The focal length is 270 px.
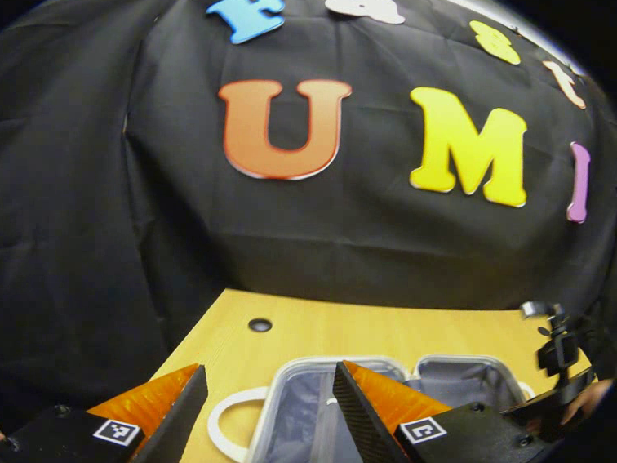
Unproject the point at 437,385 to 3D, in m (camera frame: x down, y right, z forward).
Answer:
(0.282, 0.232, 0.326)

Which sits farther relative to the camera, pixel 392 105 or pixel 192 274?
pixel 192 274

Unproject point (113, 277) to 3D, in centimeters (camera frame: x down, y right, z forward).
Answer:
(11.0, -45.1, 46.6)

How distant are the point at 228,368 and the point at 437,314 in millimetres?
521

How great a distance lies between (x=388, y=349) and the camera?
453 millimetres

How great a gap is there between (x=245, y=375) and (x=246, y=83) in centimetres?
67.7

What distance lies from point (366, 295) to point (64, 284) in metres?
0.70

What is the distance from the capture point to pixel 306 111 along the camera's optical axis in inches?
20.28

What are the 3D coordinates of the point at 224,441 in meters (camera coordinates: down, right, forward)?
(0.278, -0.090, 0.194)

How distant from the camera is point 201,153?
52.7cm

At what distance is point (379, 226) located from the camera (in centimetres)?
55.7

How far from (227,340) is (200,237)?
0.950ft

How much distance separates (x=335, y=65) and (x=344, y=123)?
0.579ft

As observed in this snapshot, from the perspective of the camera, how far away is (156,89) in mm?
447

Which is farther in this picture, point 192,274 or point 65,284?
point 192,274

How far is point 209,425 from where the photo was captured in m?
0.21

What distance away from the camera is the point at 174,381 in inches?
3.74

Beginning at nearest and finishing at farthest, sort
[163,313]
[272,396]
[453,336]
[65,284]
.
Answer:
[272,396]
[65,284]
[453,336]
[163,313]

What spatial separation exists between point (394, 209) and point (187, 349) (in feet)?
1.73

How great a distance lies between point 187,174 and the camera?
529 mm

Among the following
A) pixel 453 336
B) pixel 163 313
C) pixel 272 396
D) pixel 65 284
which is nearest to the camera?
pixel 272 396

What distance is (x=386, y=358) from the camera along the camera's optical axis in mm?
340

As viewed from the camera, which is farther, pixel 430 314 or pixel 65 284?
pixel 430 314
